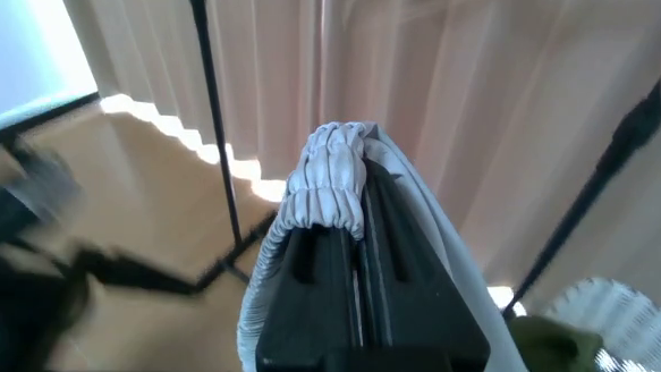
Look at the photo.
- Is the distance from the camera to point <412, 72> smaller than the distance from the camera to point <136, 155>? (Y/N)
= Y
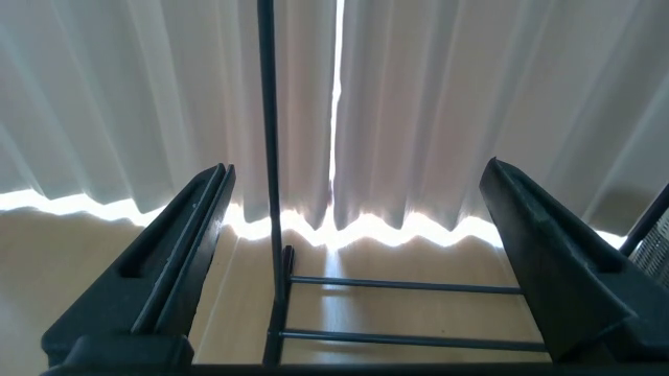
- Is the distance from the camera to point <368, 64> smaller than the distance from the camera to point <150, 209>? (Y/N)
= Y
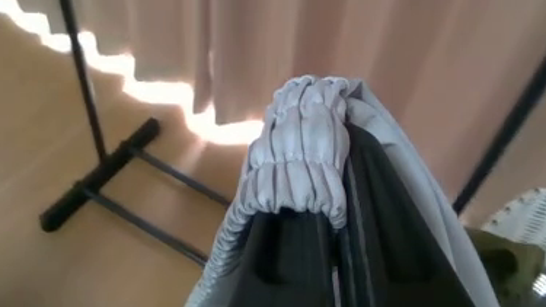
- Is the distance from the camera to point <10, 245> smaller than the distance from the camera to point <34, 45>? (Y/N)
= Y
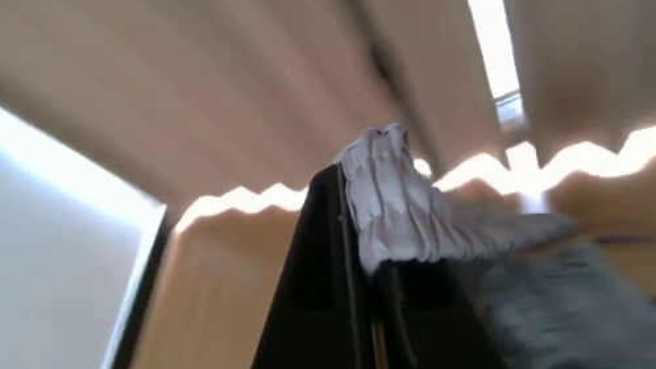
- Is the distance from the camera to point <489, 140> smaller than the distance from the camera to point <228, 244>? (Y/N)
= Y
